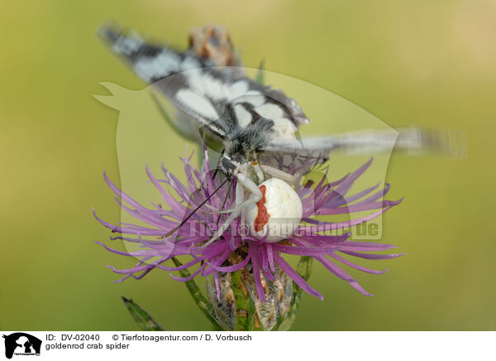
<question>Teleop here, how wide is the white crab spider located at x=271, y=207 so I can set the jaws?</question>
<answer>0.014m</answer>
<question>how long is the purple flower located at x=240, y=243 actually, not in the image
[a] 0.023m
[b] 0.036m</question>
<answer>b</answer>
